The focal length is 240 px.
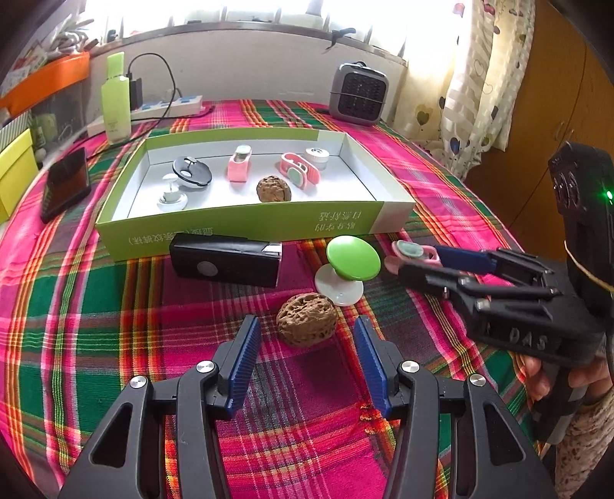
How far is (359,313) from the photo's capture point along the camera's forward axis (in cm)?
14.5

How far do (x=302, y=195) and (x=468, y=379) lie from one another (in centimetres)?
19.4

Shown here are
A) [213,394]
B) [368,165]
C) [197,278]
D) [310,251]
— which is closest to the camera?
[213,394]

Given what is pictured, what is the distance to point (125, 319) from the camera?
109mm

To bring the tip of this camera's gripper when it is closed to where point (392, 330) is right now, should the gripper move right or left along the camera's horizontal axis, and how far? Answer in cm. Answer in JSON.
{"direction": "right", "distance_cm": 5.5}

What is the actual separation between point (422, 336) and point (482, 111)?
93.2 cm

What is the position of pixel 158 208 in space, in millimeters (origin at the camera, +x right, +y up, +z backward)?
(-126, 44, -169)

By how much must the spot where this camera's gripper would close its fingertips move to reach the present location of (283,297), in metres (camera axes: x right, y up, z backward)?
(-0.014, 0.012, -0.012)

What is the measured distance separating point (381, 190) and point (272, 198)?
11.3 cm

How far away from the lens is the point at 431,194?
0.279 meters

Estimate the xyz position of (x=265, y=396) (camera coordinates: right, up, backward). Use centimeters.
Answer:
(-2.1, -6.7, -10.3)

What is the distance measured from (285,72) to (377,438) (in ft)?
2.391

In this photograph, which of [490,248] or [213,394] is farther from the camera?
[490,248]

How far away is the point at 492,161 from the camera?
728 mm

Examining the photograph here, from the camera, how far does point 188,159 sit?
0.581 feet

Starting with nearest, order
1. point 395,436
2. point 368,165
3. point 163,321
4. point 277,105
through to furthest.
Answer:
point 395,436, point 163,321, point 368,165, point 277,105

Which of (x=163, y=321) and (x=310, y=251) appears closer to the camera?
(x=163, y=321)

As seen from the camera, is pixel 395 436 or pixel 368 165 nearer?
pixel 395 436

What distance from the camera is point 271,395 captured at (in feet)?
0.340

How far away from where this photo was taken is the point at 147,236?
124mm

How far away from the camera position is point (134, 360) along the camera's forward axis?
0.316 ft

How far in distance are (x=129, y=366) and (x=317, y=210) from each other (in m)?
0.152

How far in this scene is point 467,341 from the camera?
5.62 inches

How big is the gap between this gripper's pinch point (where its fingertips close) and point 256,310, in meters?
0.030

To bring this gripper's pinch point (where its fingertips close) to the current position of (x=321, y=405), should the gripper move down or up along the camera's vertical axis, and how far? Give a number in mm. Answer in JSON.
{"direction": "down", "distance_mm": 39}

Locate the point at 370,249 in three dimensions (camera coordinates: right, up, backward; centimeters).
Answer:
(3.9, 0.7, -14.2)

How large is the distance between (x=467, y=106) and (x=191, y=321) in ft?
2.410
